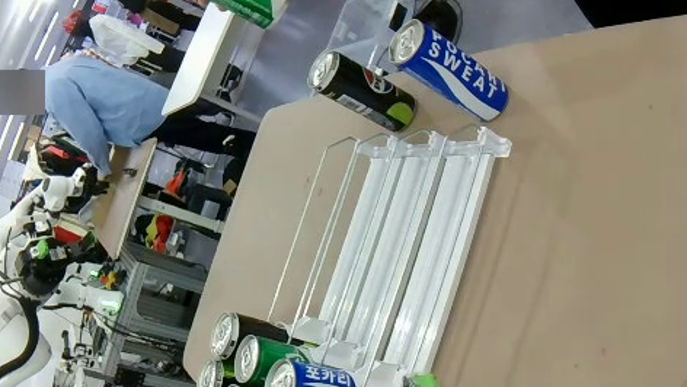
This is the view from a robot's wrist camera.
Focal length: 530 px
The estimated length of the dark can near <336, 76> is 145 millimetres.
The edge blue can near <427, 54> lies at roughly 487 millimetres from the camera.
